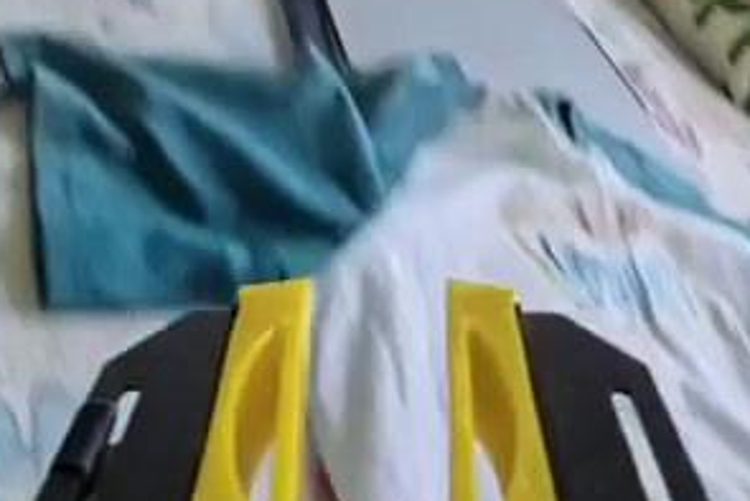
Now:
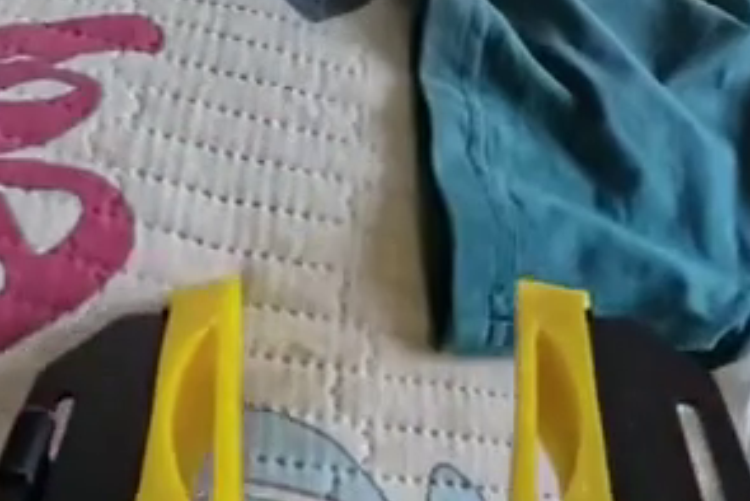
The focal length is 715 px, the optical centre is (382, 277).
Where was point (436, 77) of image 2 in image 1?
[42, 146]
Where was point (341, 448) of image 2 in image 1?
out of view
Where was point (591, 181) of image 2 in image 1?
[161, 204]
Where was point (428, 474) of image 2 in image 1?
[33, 392]
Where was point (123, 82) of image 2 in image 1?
out of view
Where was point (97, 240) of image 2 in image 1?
out of view
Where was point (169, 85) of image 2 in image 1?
out of view
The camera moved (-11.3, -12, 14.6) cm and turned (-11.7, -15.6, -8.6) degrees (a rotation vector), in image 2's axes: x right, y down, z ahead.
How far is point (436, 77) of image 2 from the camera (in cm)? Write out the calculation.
Match in image 1: (42, 146)
Lens distortion: too large to triangulate
Depth: about 34.3 cm
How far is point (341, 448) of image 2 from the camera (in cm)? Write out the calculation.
Match in image 1: out of view, so can't triangulate
Depth: about 27.6 cm
